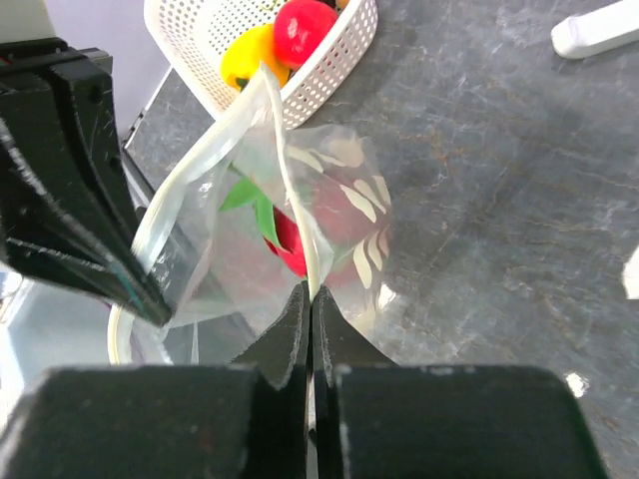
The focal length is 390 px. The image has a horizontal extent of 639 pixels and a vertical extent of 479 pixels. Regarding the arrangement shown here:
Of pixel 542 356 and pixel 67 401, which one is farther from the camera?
pixel 542 356

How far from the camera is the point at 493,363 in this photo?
1.132 feet

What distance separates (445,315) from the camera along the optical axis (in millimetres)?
372

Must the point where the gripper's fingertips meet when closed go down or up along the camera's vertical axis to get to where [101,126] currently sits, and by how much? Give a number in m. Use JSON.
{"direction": "up", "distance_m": 0.070}

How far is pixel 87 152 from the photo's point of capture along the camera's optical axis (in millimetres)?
165

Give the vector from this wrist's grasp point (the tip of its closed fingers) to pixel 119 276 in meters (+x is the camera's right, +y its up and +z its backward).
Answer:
(-0.092, 0.003, -0.036)

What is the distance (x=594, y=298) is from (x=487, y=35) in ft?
0.884

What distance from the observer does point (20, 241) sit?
0.582 feet

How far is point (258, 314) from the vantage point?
0.486 metres

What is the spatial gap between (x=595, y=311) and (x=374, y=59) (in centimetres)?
34.1

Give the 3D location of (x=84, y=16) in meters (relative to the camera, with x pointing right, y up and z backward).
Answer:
(-0.361, 0.347, -0.598)

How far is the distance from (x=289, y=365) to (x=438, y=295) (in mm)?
328

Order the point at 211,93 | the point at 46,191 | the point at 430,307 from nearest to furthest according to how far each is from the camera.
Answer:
the point at 46,191
the point at 430,307
the point at 211,93

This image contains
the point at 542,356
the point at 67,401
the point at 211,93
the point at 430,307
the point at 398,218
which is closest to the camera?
the point at 67,401

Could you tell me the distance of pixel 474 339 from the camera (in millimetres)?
356

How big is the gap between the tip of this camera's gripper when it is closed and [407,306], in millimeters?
264

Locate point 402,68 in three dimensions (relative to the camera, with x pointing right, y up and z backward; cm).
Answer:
(9.5, 19.1, -43.1)

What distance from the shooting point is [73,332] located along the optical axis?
0.689 m

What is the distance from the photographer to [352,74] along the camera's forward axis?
0.463 metres

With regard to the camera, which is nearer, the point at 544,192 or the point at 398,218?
the point at 544,192

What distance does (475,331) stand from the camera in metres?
0.356

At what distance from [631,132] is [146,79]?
0.718m

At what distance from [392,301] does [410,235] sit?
7.1 cm

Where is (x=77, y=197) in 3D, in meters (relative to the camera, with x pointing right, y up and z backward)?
(-0.102, 0.018, -0.164)

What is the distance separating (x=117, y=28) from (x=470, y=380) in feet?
2.559

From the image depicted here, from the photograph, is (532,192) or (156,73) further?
(156,73)

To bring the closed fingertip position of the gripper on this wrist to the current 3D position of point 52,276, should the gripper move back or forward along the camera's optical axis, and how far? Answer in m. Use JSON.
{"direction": "forward", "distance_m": 0.042}
